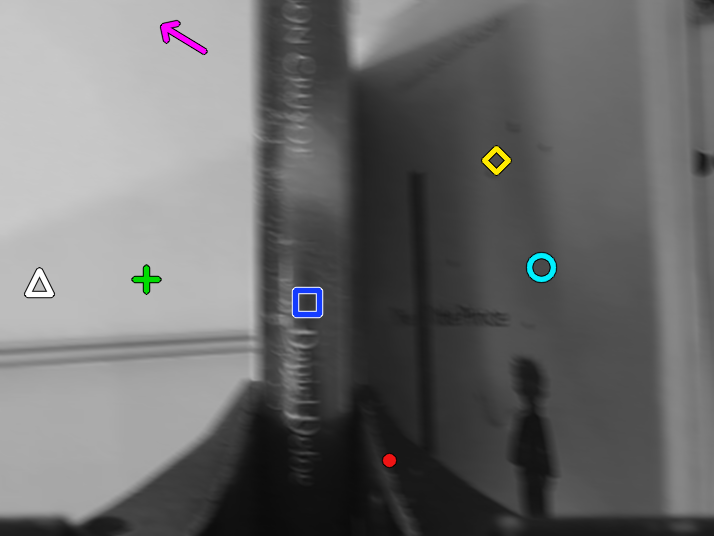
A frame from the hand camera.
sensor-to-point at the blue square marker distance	123 millimetres
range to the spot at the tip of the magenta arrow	465 millimetres
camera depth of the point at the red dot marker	98 millimetres
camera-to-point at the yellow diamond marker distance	181 millimetres
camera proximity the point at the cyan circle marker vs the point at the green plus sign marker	the point at the cyan circle marker
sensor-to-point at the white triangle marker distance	764 millimetres
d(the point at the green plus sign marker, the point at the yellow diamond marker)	697 millimetres
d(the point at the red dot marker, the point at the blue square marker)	37 millimetres
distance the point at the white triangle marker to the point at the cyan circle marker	733 millimetres
